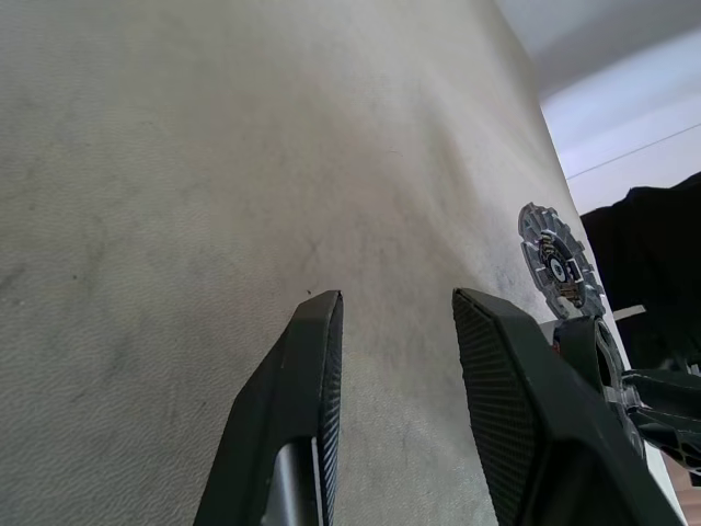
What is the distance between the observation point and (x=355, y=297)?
147mm

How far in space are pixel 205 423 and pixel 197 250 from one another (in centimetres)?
4.2

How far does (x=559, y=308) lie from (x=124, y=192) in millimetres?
233

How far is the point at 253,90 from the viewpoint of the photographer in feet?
0.489

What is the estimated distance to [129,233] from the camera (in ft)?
0.319

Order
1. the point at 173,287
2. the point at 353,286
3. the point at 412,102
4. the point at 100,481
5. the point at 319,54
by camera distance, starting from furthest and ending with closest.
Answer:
the point at 412,102 → the point at 319,54 → the point at 353,286 → the point at 173,287 → the point at 100,481

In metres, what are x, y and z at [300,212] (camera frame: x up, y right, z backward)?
(0.018, -0.016, -0.144)

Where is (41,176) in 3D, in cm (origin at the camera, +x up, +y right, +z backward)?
(1.8, -6.4, -8.9)

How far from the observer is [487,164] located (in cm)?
31.1

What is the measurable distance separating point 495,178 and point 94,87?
0.269 meters

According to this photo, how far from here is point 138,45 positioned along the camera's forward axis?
4.67 inches

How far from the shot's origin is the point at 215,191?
0.394ft

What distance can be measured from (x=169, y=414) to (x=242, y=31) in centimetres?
13.5

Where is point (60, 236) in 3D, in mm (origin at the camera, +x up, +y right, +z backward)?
(6, -58, -87)

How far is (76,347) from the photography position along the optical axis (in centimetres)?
8.1

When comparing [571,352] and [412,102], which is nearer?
[571,352]

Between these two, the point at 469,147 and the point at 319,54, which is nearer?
the point at 319,54

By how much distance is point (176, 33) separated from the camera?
13.2 cm

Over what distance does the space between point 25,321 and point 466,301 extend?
89 mm

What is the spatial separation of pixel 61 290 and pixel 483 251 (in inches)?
8.21

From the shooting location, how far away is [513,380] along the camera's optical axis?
0.068 m

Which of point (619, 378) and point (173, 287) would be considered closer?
point (173, 287)

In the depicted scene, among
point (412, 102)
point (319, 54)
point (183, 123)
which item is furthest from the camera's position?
point (412, 102)
